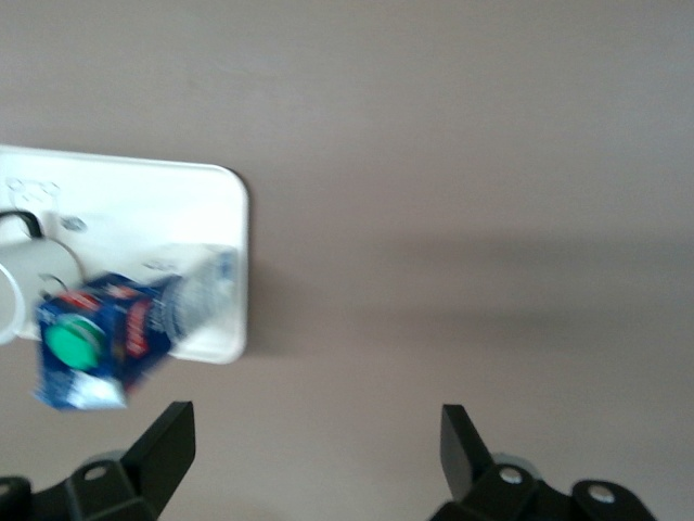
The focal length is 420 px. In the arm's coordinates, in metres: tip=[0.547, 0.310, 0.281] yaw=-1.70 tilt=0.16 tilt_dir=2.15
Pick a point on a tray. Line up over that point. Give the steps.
Tray: at (141, 201)
Where the gripper would land: (370, 259)
Gap right in the image ≈ -0.247 m
Gap up in the image ≈ 0.062 m
Image right, in the arm's axes = (cos(yaw), sin(yaw)) = (cos(-1.70), sin(-1.70)) = (-0.129, -0.992)
Image up, in the arm's axes = (-sin(yaw), cos(yaw)) = (0.992, -0.129)
Move = gap right × image right + gap up × image up = -0.247 × (-0.129, -0.992) + 0.062 × (0.992, -0.129) = (0.093, 0.237) m
New position = tip + move = (0.547, 0.310) + (0.093, 0.237) = (0.640, 0.547) m
Distance to move = √(0.093² + 0.237²) = 0.255 m
Lined up to begin with (within 0.02 m)? 0.255 ≥ 0.02, so no
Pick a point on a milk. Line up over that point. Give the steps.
Milk: at (114, 331)
Where the gripper would land: (370, 259)
Gap right in the image ≈ -0.158 m
Gap up in the image ≈ -0.010 m
Image right, in the arm's axes = (cos(yaw), sin(yaw)) = (cos(-1.70), sin(-1.70)) = (-0.129, -0.992)
Image up, in the arm's axes = (-sin(yaw), cos(yaw)) = (0.992, -0.129)
Move = gap right × image right + gap up × image up = -0.158 × (-0.129, -0.992) + (-0.010) × (0.992, -0.129) = (0.010, 0.158) m
New position = tip + move = (0.547, 0.310) + (0.010, 0.158) = (0.557, 0.468) m
Distance to move = √(0.010² + 0.158²) = 0.158 m
Lined up to begin with (within 0.02 m)? 0.158 ≥ 0.02, so no
